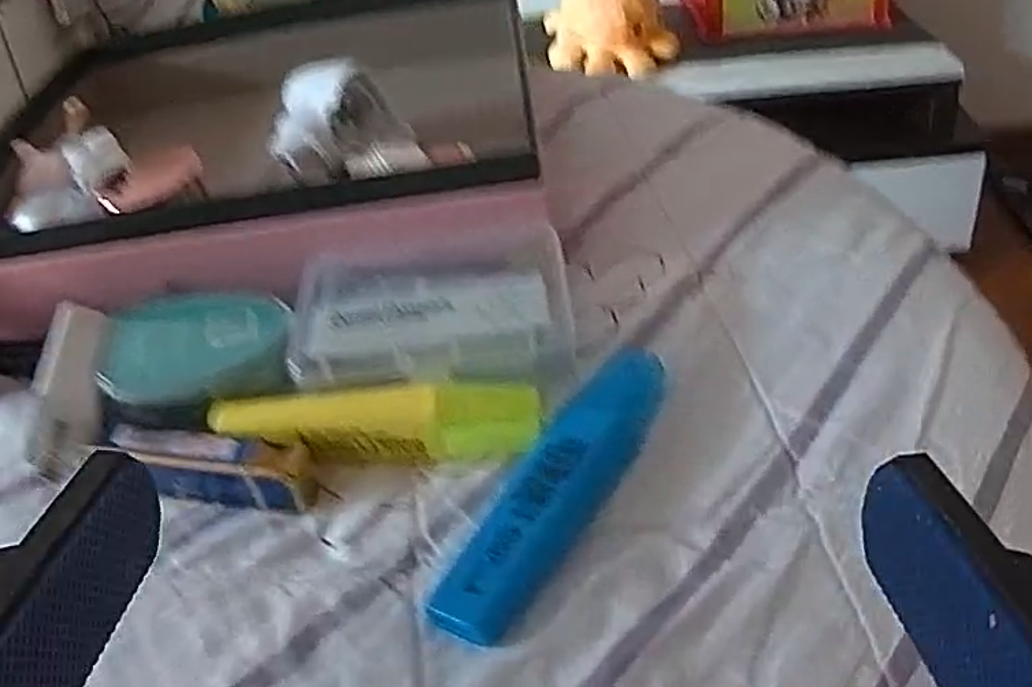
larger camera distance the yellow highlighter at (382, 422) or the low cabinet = low cabinet
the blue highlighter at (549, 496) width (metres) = 0.03
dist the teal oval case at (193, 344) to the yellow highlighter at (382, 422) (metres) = 0.08
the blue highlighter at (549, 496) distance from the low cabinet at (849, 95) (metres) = 1.08
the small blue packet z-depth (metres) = 0.24
